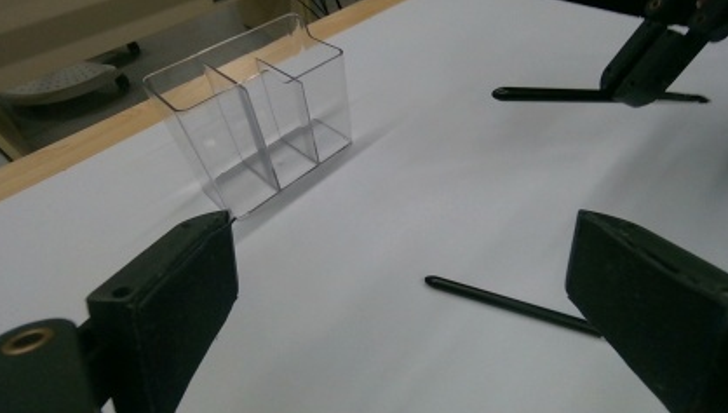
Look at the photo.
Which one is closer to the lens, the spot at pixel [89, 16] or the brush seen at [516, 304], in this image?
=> Pretty sure it's the brush seen at [516, 304].
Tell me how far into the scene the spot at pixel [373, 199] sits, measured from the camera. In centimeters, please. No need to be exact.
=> The depth is 30 cm.
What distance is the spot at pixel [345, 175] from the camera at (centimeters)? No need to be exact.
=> Looks like 32 cm.
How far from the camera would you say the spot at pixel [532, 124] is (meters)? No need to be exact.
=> Its depth is about 0.34 m.
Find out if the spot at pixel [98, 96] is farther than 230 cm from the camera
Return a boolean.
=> false
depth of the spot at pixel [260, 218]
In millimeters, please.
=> Close to 290 mm.
